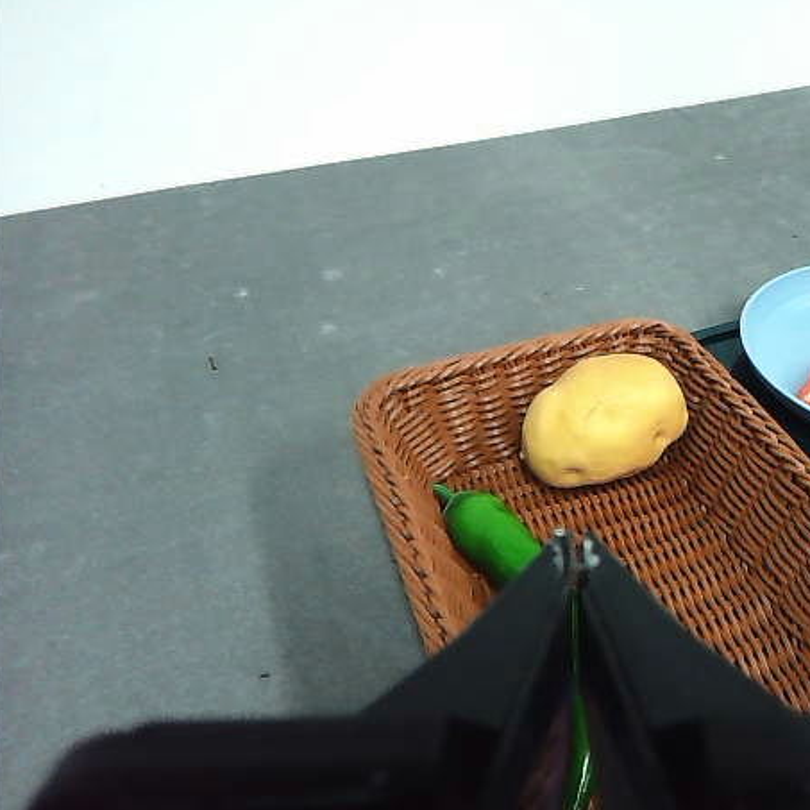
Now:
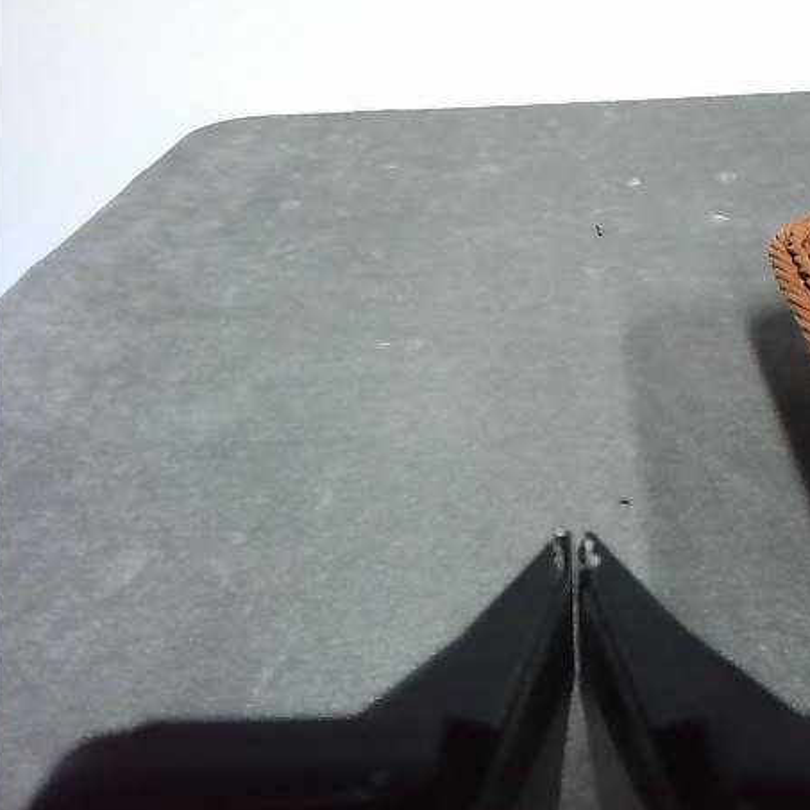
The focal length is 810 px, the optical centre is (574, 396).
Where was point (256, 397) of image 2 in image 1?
out of view
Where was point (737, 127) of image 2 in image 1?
[338, 208]
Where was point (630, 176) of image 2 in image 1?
[236, 285]
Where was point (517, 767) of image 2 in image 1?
on the gripper
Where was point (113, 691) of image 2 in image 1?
out of view
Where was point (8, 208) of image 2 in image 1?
out of view
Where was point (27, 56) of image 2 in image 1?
out of view
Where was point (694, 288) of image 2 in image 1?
[310, 419]
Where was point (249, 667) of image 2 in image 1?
out of view
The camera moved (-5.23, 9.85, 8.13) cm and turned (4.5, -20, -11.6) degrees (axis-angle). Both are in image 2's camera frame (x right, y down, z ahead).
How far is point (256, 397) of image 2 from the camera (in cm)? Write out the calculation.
Same point in image 1: out of view, so can't triangulate
Depth by eye ≈ 37.3 cm
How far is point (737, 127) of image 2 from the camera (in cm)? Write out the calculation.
Same point in image 1: (338, 208)
Lens distortion: small
Without the rotation = (338, 208) rotated by (-4.5, 20, 11.6) degrees = (661, 265)
Parallax in y = 265 - 127 = 138 px
Pixels from centre = 265 - 396 = -131 px
Depth = (focal length * move down - pixels from centre * move ahead) / parallax = (810 * 9.85 - (-131) * 8.13) / 138 = (7978.5 - (-1065.03)) / 138 = 9043.53 / 138 = 65.5 cm
